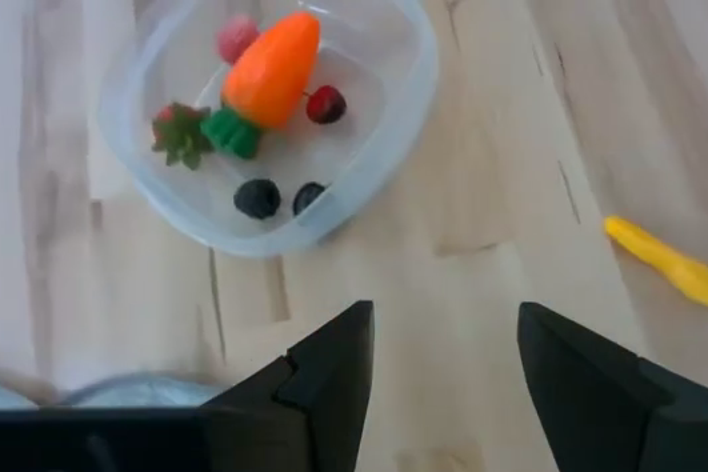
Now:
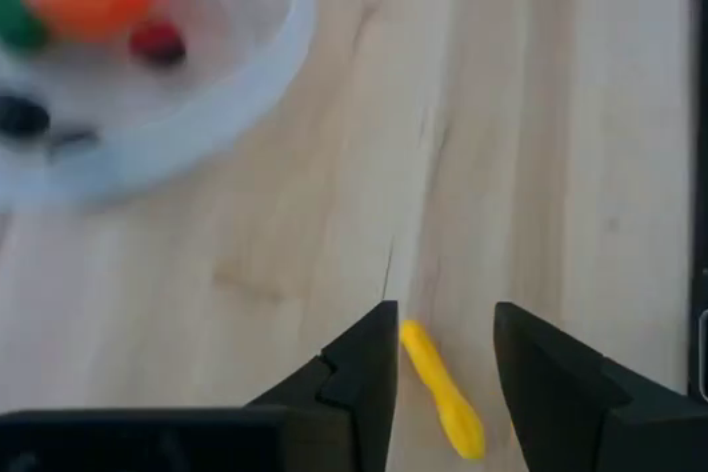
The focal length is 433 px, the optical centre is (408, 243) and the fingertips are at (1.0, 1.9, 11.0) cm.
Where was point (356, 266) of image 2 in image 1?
[540, 197]
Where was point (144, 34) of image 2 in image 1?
[312, 103]
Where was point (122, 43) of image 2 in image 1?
[303, 116]
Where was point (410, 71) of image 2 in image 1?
[506, 30]
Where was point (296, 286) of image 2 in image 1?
[501, 232]
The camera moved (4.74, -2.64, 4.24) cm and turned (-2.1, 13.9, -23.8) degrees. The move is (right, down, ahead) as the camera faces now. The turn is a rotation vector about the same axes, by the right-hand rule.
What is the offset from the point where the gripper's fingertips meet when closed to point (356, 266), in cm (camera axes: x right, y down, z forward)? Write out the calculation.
In image 1: (540, 197)
Lens distortion: small
Without the rotation = (540, 197) rotated by (2.1, -13.9, 23.8) degrees = (444, 218)
Parallax in x = 444 − 356 = 88 px
Pixels from centre = 444 − 408 = 36 px
Depth = (focal length × move right − pixels from centre × move ahead) ÷ parallax = (433 × 4.74 − 36 × 4.24) ÷ 88 = (2052.42 − 152.64) ÷ 88 = 1899.78 ÷ 88 = 21.6 cm
Right of the camera = (x − centre x) × depth ÷ focal length = (356 − 408) × 21.6 ÷ 433 = -2.6 cm
Down from the camera = (y − centre y) × depth ÷ focal length = (266 − 243) × 21.6 ÷ 433 = 1.1 cm
From the fingertips = (right, down, depth) − fingertips = (-2.6, 1.1, 21.6) − (1.0, 1.9, 11.0) = (-3.6, -0.8, 10.6) cm
Between the fingers? no
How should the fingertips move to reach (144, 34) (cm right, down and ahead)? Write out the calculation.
In image 1: (312, 103)
Lens distortion: small
Without the rotation = (312, 103) rotated by (2.1, -13.9, 23.8) degrees = (271, 23)
Parallax in x = 271 − 144 = 127 px
Pixels from centre = 271 − 408 = -137 px
Depth = (focal length × move right − pixels from centre × move ahead) ÷ parallax = (433 × 4.74 − (-137) × 4.24) ÷ 127 = (2052.42 − (-580.88)) ÷ 127 = 2633.3 ÷ 127 = 20.7 cm
Right of the camera ≈ -12.8 cm
Down from the camera ≈ -10.2 cm
From the fingertips = (right, down, depth) − fingertips = (-12.8, -10.2, 20.7) − (1.0, 1.9, 11.0) = (-13.8, -12.1, 9.7) cm
Between the fingers? no
